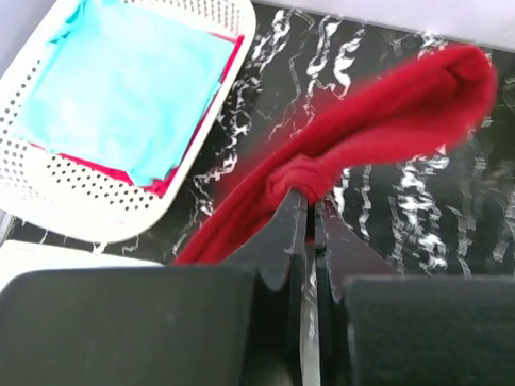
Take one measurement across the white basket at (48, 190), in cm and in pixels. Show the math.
Physical size ≈ 24.7 cm
Edge pixels: (22, 47), (203, 141)
Size in the image = √((203 − 22)² + (141 − 47)²) = 204 px
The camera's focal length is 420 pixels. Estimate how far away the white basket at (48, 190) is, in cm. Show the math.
Depth = focal length × physical size ÷ size in the image = 420 × 24.7 ÷ 204 = 50.9 cm
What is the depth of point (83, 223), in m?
0.442
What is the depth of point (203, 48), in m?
0.558
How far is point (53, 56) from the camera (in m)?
0.509
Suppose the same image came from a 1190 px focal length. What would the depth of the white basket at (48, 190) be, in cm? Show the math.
Depth = focal length × physical size ÷ size in the image = 1190 × 24.7 ÷ 204 = 144.1 cm
